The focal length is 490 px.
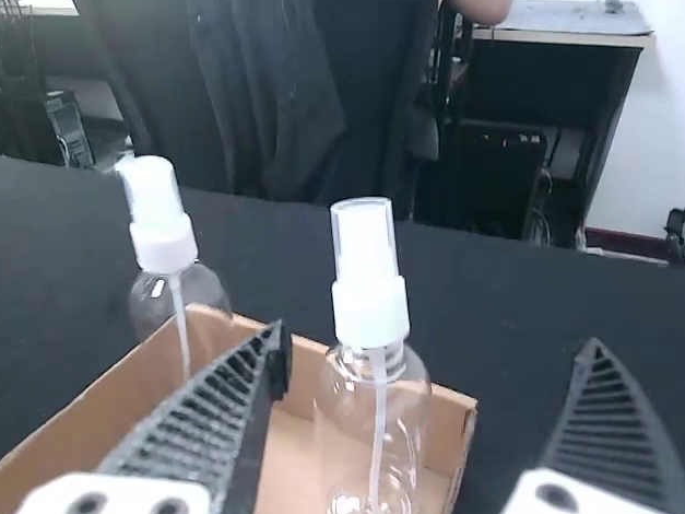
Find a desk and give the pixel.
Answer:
(540, 41)

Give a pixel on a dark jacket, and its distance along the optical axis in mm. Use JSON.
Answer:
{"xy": [279, 94], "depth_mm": 603}

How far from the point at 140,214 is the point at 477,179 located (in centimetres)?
145.8

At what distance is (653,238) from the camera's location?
5.023ft

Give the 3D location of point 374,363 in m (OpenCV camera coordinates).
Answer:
(0.011, 0.035, 0.165)

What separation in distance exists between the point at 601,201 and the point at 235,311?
1549 mm

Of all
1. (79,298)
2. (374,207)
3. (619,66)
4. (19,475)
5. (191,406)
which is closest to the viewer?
(191,406)

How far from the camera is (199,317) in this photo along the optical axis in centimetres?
21.6

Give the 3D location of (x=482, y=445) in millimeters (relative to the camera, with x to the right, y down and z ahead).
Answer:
(73, 99, 262)

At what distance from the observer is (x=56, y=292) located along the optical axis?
0.388m

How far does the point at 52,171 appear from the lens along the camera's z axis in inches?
23.00

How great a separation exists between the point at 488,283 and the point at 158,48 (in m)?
0.544

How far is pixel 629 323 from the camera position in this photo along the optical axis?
1.105ft

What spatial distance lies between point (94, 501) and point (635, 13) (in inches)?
66.59

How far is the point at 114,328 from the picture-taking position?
0.350 metres

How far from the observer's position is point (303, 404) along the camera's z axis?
275mm

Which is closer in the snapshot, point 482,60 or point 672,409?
point 672,409

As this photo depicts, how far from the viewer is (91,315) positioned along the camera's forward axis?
1.194 feet

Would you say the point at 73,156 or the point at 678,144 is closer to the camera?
the point at 678,144
